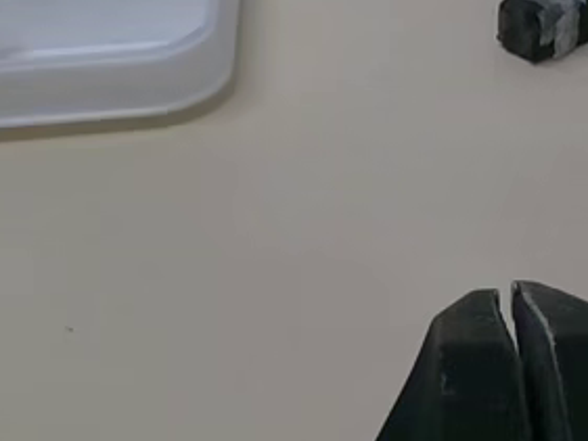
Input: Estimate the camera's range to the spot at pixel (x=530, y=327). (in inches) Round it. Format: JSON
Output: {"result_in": 3}
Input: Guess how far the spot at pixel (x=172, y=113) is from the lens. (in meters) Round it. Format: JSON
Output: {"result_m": 0.20}
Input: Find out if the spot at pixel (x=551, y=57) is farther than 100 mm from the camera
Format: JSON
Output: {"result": true}
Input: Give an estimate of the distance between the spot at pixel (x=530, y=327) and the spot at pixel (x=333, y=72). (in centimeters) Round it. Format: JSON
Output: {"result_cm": 14}
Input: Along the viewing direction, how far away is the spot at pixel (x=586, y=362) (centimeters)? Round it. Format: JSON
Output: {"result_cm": 7}
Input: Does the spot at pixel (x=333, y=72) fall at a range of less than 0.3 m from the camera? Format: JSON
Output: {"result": true}
